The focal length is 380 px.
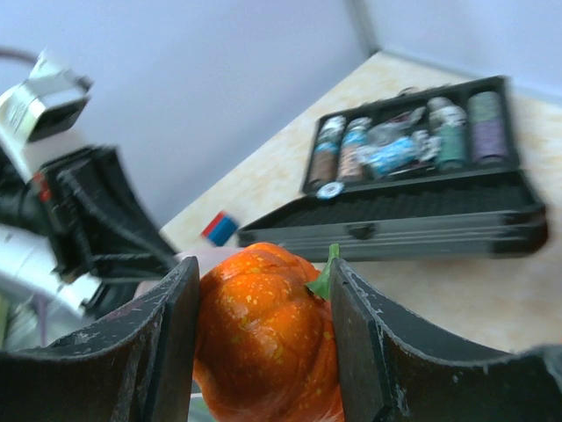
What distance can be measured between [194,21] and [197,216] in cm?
40.1

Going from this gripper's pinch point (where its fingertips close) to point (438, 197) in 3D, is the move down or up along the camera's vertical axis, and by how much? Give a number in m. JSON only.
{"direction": "up", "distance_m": 0.040}

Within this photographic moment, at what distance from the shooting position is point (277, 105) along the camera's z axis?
937 mm

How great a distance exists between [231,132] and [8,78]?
443mm

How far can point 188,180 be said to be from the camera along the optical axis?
0.923 metres

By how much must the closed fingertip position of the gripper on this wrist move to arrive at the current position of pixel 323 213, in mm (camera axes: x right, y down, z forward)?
(71, -18, 444)

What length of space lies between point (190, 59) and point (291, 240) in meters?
0.531

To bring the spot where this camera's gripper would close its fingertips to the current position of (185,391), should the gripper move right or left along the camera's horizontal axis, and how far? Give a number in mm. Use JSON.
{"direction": "left", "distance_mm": 20}

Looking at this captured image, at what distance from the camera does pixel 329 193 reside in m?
0.618

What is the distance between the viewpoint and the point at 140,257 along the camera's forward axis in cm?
29.9

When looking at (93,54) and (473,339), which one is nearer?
(473,339)

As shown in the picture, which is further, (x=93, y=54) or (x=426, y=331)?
(x=93, y=54)

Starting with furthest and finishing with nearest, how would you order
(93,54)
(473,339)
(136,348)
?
(93,54) → (473,339) → (136,348)

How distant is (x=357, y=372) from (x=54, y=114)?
264 millimetres

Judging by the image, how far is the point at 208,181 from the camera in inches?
37.45

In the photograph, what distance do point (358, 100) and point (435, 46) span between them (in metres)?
0.188

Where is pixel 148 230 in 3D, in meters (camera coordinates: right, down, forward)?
(-0.104, 0.016, 0.298)

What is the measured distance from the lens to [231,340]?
116 mm

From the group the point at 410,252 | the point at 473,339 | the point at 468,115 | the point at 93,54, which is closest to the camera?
the point at 410,252

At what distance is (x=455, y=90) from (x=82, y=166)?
1.957 feet

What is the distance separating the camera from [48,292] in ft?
1.817

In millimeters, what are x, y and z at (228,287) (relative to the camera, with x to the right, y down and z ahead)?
(-17, 25, 126)

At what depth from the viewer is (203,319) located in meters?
0.125

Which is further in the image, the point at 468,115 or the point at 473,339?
the point at 468,115

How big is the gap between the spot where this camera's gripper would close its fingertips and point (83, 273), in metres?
0.231

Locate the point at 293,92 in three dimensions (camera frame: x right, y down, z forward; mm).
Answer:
(31, -292, 942)

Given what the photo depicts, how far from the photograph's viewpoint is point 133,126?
79.8cm
